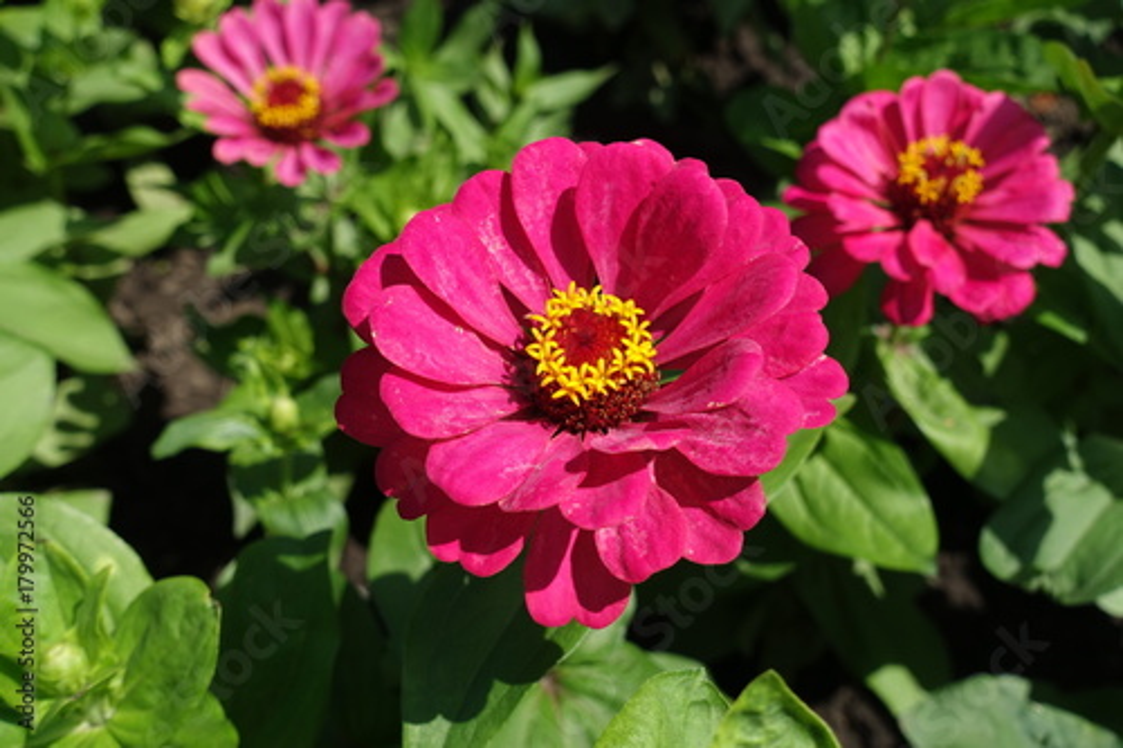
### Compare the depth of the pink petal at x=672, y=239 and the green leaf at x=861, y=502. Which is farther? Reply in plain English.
It's the green leaf.

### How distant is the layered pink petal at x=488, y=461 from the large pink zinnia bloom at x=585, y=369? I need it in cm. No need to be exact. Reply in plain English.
approx 3cm

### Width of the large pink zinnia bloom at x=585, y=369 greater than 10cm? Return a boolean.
False

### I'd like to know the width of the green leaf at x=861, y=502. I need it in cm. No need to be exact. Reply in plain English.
roughly 3cm

